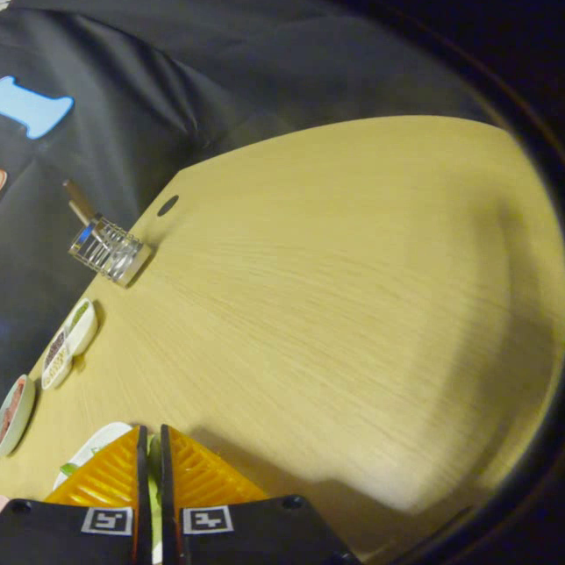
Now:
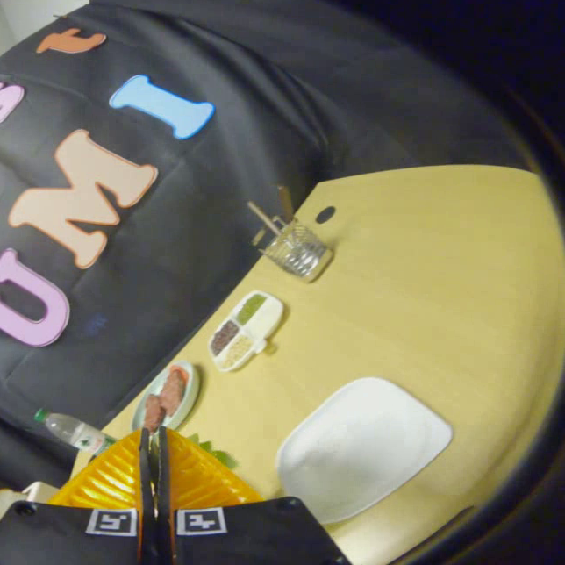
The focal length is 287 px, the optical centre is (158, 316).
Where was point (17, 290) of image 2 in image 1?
out of view
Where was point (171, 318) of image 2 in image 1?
[27, 327]
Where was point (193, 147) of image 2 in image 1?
[45, 146]
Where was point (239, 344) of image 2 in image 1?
[58, 359]
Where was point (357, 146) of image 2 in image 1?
[234, 129]
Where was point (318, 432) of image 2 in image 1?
hidden
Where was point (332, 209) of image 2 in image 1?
[175, 198]
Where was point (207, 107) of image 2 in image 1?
[66, 102]
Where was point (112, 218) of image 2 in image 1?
out of view
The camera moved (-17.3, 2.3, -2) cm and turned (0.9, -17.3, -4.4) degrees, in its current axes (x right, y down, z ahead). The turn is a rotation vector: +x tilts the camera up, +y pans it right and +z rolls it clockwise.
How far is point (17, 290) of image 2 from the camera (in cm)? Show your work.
In image 1: out of view, so can't triangulate
Estimated depth ≈ 83.9 cm
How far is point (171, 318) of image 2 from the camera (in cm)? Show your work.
In image 1: (27, 327)
Lens distortion: too large to triangulate
Estimated depth ≈ 86.9 cm
